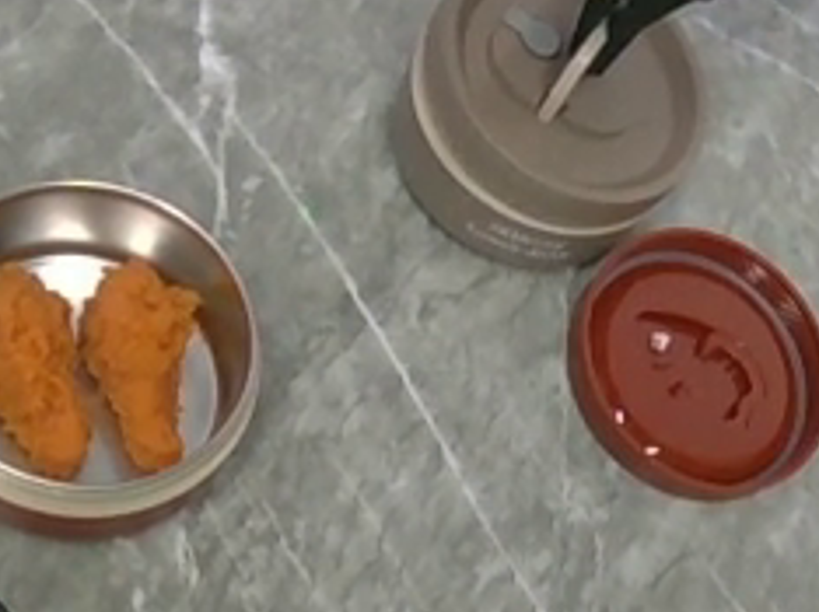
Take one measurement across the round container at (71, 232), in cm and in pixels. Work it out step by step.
Actual span: about 11.9 cm
Edge pixels: (77, 183), (77, 536)
Apparent span = 536 - 183 = 353 px
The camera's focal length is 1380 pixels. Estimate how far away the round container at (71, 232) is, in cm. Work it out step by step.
Distance from the camera = focal length * actual span / apparent span = 1380 * 11.9 / 353 = 46.5 cm
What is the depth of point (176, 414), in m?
0.48
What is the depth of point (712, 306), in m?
0.58
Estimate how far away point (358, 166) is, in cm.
55.9
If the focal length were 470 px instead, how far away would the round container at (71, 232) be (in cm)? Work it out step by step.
Distance from the camera = focal length * actual span / apparent span = 470 * 11.9 / 353 = 15.8 cm
